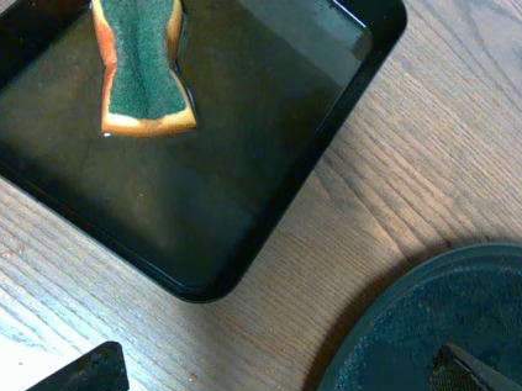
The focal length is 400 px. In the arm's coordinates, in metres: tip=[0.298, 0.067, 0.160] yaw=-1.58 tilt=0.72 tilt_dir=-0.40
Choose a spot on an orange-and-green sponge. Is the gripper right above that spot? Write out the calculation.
Orange-and-green sponge: at (141, 67)
Spot straight below the gripper: (190, 325)
Error right in the picture ≈ -0.041 m
Error up in the picture ≈ 0.153 m
Picture right, in the arm's axes = (cos(yaw), sin(yaw)) = (cos(-1.58), sin(-1.58)) = (-0.009, -1.000)
Picture up, in the arm's axes = (-sin(yaw), cos(yaw)) = (1.000, -0.009)
Move = error right × picture right + error up × picture up = -0.041 × (-0.009, -1.000) + 0.153 × (1.000, -0.009) = (0.153, 0.040) m
Target = tip + move = (0.298, 0.067) + (0.153, 0.040) = (0.451, 0.107) m
Distance to move = √(0.153² + 0.040²) = 0.158 m
Lined up (within 0.02 m)? 0.158 ≥ 0.02, so no
